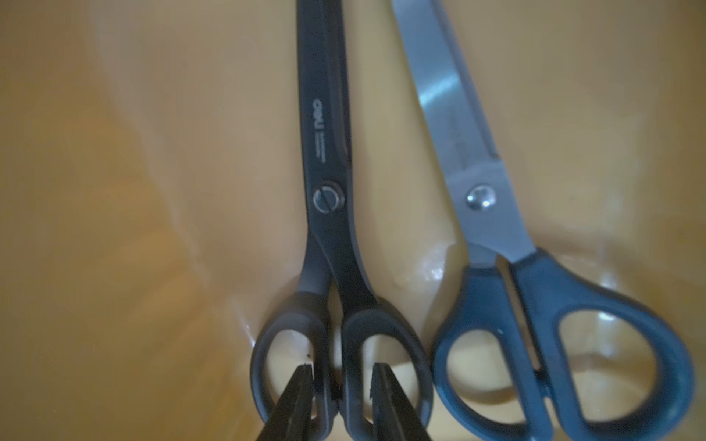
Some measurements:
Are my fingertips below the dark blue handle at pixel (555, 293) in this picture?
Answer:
Yes
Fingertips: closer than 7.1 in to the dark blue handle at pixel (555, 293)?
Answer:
Yes
